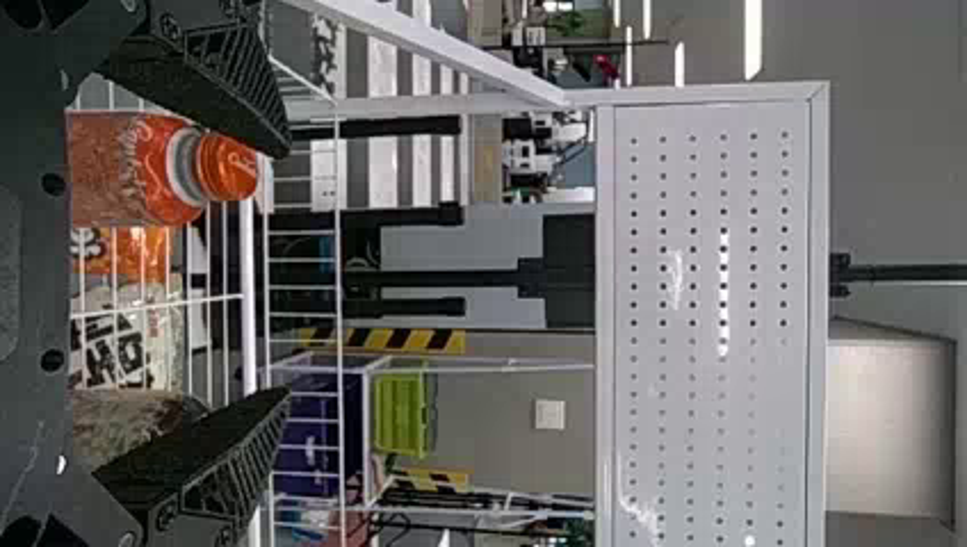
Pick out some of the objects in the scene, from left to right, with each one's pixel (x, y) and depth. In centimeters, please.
orange snack package: [94, 251], 46.3 cm
orange bottle: [126, 167], 24.7 cm
lime green crate: [404, 425], 188.5 cm
white perforated metal panel: [712, 292], 42.6 cm

